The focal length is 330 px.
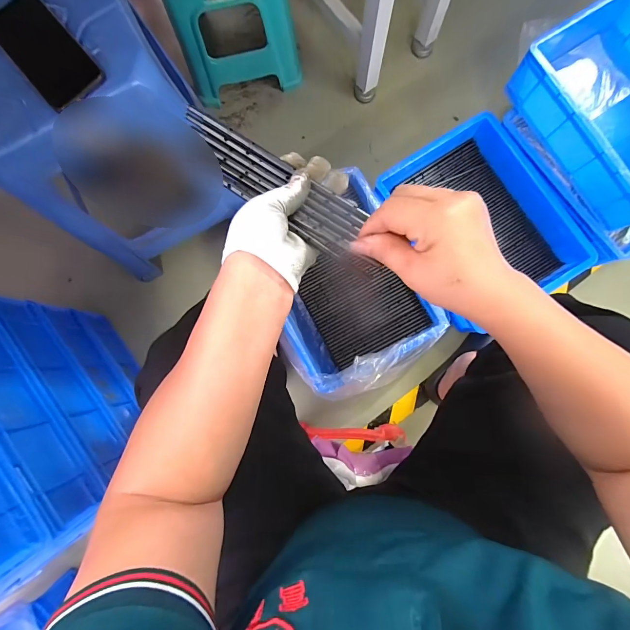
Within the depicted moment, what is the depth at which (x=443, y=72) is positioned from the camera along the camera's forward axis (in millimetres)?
889

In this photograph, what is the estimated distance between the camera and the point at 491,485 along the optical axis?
39.0cm

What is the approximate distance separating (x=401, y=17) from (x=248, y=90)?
1.393 ft

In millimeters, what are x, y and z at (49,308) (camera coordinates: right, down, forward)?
(-513, -12, 631)

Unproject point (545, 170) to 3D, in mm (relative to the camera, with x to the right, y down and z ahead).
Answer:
(515, -322, 732)

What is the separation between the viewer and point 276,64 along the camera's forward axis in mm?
786

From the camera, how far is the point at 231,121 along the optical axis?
879mm

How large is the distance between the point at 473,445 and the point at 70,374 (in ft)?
2.14

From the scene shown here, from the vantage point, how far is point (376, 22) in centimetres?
65.7

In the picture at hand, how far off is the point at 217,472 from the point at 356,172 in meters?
0.66

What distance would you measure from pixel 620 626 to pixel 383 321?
564 mm

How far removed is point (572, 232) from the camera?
2.346 feet

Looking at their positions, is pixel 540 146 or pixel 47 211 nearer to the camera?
pixel 47 211

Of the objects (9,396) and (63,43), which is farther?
(9,396)

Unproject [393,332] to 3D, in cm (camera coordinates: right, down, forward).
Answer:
(16.9, 3.9, 70.8)

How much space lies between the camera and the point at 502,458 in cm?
39.8

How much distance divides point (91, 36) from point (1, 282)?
2.502 ft

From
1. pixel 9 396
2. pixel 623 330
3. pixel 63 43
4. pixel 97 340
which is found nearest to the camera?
pixel 623 330

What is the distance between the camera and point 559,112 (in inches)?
25.94

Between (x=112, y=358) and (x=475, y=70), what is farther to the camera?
(x=475, y=70)

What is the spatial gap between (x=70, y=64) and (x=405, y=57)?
82.0 cm

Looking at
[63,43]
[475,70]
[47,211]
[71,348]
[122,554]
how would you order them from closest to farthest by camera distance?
[122,554] → [63,43] → [47,211] → [71,348] → [475,70]

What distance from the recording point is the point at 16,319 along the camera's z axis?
0.54 metres
